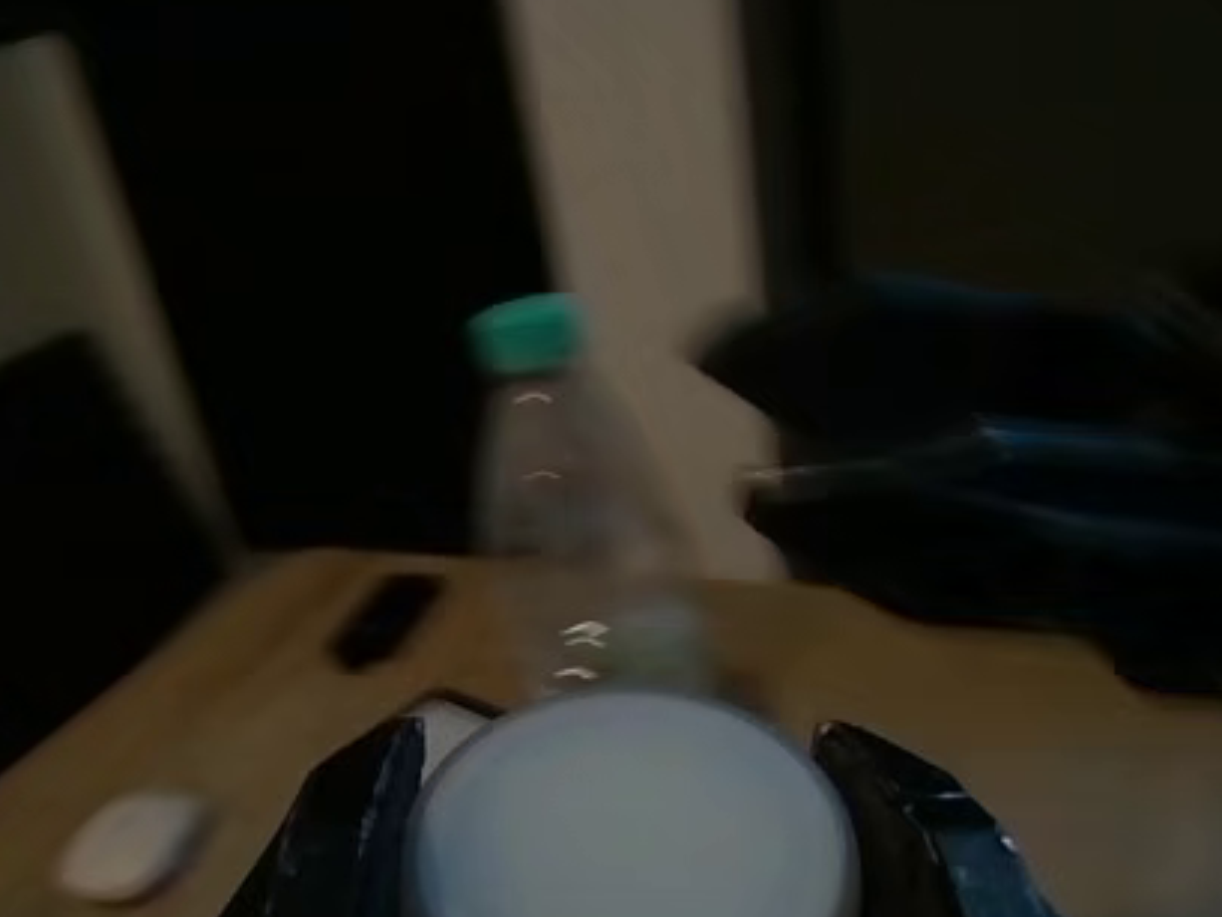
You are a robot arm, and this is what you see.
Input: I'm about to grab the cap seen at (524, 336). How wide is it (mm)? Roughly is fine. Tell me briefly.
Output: It measures about 23 millimeters.
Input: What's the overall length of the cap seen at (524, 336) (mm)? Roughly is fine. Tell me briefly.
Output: Around 33 millimeters, longest side.
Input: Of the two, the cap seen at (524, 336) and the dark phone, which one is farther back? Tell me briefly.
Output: I'd go with the dark phone.
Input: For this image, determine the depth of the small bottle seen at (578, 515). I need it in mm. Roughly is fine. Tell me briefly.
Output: Approximately 382 millimeters.
